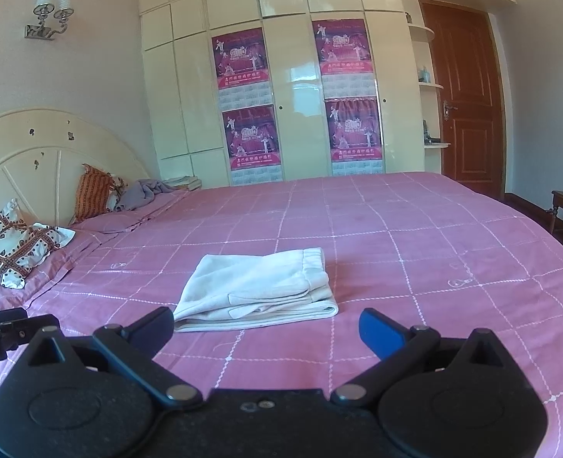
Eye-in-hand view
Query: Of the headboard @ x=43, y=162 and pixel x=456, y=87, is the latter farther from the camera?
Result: Yes.
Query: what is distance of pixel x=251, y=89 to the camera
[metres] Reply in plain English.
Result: Around 1.92m.
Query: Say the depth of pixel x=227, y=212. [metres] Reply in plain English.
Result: Somewhere near 1.14m.
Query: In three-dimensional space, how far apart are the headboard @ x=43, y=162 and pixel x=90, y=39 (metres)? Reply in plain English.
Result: My estimate is 0.91m.
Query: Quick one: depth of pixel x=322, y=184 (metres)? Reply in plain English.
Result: 1.37m.
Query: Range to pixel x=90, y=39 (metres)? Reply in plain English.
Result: Maybe 1.20m.
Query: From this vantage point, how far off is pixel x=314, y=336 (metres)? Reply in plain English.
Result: Its depth is about 0.42m.
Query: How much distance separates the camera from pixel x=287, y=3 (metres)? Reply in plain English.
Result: The camera is 1.65m from pixel x=287, y=3.
